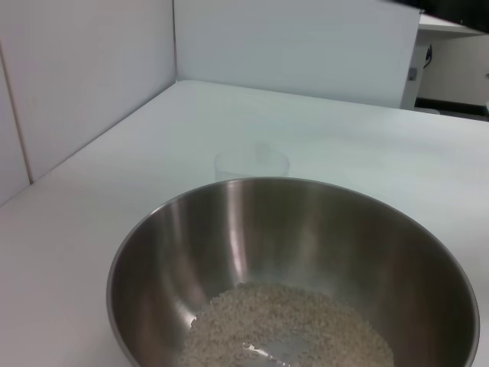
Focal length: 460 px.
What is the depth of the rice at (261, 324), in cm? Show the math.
Actual span ≈ 13.6 cm
Edge pixels: (192, 324), (370, 324)
Span in pixels = 370 - 192 = 178 px
Distance = focal length · actual span / span in pixels = 460 · 13.6 / 178 = 35.1 cm
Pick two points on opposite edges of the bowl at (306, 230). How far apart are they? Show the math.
Actual span ≈ 21.6 cm
Edge pixels: (109, 272), (464, 272)
Span in pixels = 464 - 109 = 355 px
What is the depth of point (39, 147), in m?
0.536
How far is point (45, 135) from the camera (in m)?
0.543
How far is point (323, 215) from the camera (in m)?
0.390
